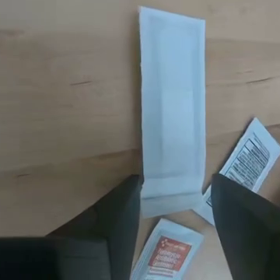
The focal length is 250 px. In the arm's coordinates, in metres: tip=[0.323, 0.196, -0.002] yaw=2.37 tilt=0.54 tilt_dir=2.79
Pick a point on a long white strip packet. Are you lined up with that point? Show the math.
Long white strip packet: at (172, 101)
Where the gripper would land: (171, 180)
Offset right in the image ~ -0.001 m
Offset up in the image ~ 0.035 m
Image right, in the arm's axes = (cos(yaw), sin(yaw)) = (cos(2.37), sin(2.37)) = (-0.717, 0.697)
Image up, in the arm's axes = (-sin(yaw), cos(yaw)) = (-0.697, -0.717)
Move = offset right * image right + offset up * image up = -0.001 * (-0.717, 0.697) + 0.035 * (-0.697, -0.717) = (-0.024, -0.026) m
Target = tip + move = (0.323, 0.196) + (-0.024, -0.026) = (0.299, 0.170) m
Distance to move = sqrt((-0.024)**2 + (-0.026)**2) = 0.035 m
Lined up (within 0.02 m)? 0.035 >= 0.02, so no
